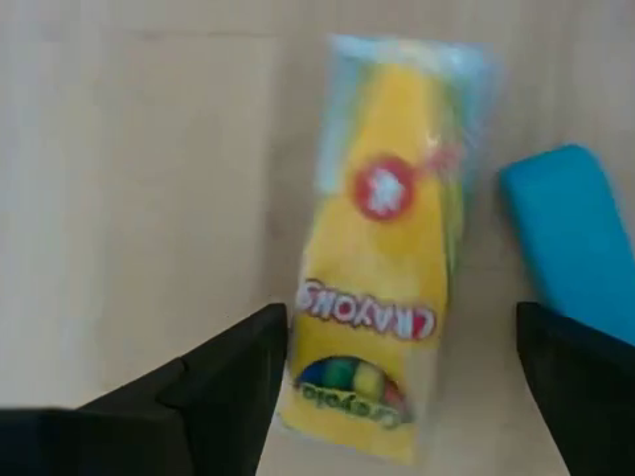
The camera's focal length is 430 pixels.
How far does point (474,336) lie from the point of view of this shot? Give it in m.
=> About 0.101 m.
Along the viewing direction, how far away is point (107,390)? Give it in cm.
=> 12.2 cm, roughly.
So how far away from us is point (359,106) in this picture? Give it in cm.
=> Depth: 9.2 cm.
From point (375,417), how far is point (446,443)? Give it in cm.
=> Approximately 2.6 cm.
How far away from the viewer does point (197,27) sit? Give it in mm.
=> 114 mm or so.
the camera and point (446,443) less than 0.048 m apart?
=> No
